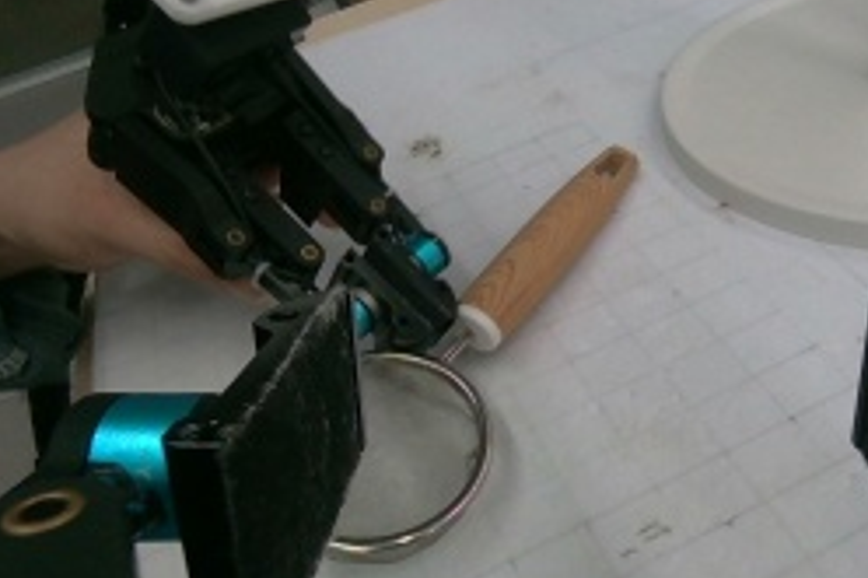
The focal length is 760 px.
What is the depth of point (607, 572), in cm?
20.8
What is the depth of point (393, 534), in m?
0.229
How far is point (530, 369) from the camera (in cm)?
26.6
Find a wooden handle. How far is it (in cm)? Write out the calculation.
Position in the image: (533, 260)
Endpoints: (524, 224), (568, 264)
Apparent size = sqrt((568 - 524)^2 + (264 - 224)^2) = 59 px
Actual size: about 2.2 cm
Depth = focal length * actual size / apparent size = 760 * 2.2 / 59 = 28.3 cm
